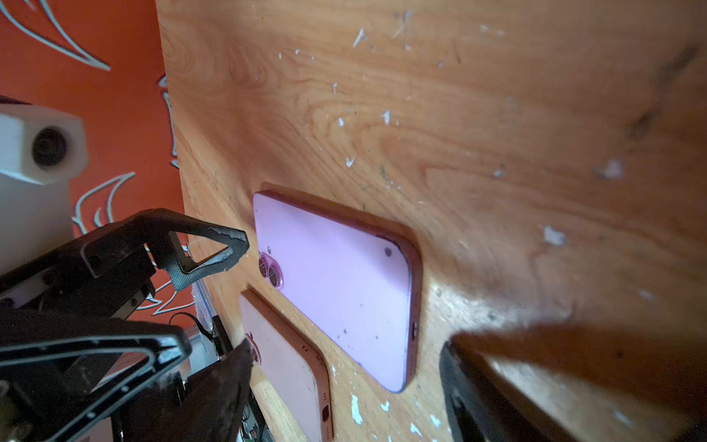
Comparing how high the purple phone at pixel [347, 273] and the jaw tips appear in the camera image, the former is higher.
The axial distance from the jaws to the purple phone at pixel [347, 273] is 3.6 centimeters.
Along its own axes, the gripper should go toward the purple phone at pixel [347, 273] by 0.2 centimeters to the right and 0.8 centimeters up.
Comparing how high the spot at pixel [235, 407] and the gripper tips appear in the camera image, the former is lower.
